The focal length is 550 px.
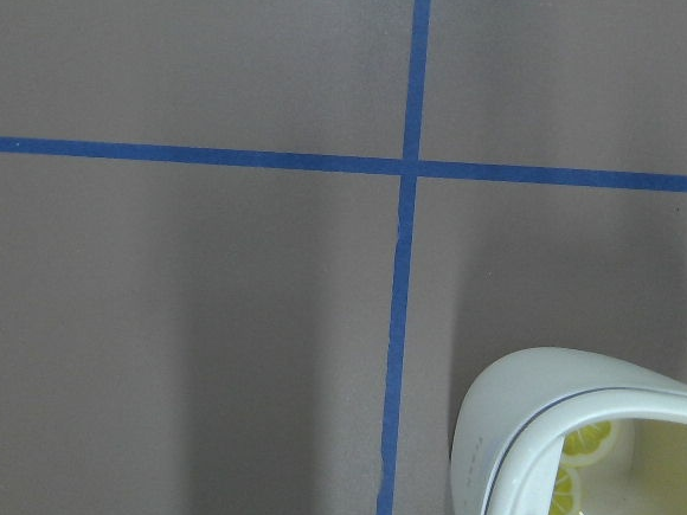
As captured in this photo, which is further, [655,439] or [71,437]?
[71,437]

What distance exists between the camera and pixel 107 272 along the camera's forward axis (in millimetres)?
359

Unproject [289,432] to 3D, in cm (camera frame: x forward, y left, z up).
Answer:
(35.3, 3.5, -11.3)

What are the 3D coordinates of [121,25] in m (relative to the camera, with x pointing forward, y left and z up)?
(0.353, 0.143, 0.149)

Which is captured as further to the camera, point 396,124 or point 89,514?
point 89,514

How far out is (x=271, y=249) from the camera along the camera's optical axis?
351 millimetres

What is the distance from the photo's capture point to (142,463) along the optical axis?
0.36 m

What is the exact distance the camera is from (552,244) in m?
0.34

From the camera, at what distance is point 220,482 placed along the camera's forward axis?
1.173 ft

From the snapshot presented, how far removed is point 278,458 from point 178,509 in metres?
0.08

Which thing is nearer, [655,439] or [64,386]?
[655,439]

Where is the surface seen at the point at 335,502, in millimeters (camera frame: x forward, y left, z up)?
(353, 5, -159)

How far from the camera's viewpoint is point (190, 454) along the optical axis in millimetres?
358

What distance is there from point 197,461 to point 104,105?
239mm

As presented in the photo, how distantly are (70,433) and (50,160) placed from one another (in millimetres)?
181

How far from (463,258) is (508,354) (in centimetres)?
6.6

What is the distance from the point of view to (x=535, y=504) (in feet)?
0.69

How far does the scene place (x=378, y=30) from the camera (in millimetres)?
342

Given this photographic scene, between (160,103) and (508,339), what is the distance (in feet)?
0.88

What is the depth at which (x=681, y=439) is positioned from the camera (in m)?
0.30

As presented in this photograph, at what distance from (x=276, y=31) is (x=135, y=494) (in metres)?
0.32
